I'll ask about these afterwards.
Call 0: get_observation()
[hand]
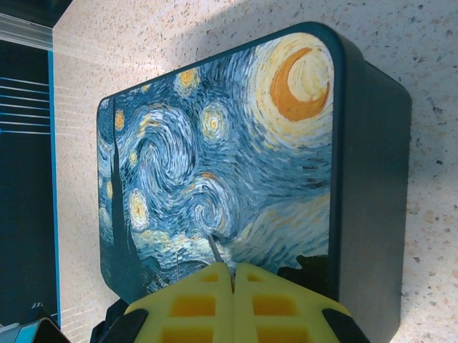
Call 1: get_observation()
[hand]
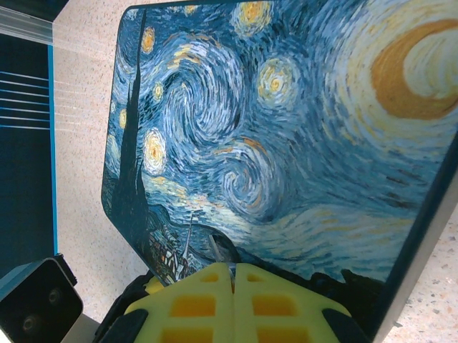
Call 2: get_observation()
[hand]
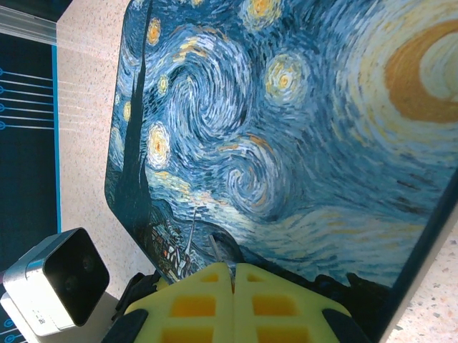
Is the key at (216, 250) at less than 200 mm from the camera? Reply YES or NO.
YES
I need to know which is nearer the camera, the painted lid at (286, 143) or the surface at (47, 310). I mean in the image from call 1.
painted lid at (286, 143)
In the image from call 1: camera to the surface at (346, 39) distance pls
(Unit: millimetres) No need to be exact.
68
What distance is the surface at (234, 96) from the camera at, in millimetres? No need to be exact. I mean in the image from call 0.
95
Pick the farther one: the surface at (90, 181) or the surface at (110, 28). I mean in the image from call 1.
surface at (90, 181)
